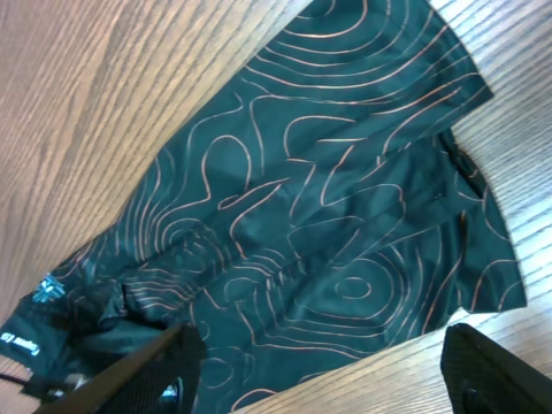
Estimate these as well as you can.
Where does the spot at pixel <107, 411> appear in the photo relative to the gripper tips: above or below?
below

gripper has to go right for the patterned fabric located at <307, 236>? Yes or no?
no

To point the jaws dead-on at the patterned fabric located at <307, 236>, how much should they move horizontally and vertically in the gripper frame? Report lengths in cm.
left: 1.2 cm and down: 7.2 cm

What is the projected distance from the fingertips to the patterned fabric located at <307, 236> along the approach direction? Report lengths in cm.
18.4 cm

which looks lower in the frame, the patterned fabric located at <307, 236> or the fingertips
the fingertips

